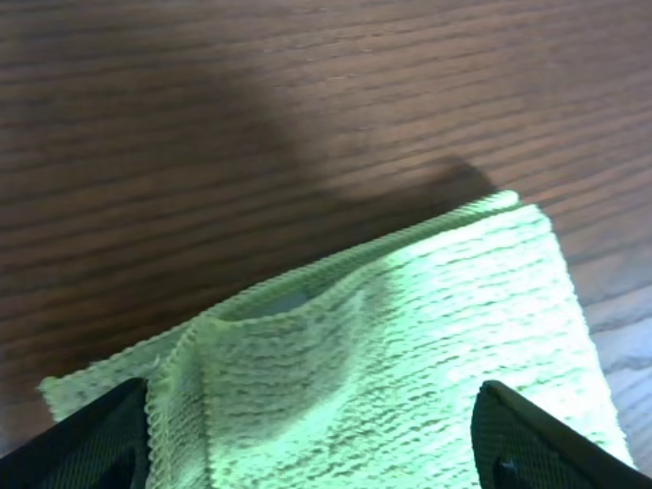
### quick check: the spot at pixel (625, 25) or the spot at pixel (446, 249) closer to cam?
spot at pixel (446, 249)

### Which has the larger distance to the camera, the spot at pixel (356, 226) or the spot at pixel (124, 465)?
spot at pixel (356, 226)

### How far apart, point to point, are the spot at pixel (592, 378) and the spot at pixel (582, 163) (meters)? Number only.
0.098

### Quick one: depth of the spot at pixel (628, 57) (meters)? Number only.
0.214

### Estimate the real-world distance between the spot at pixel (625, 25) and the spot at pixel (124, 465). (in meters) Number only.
0.270

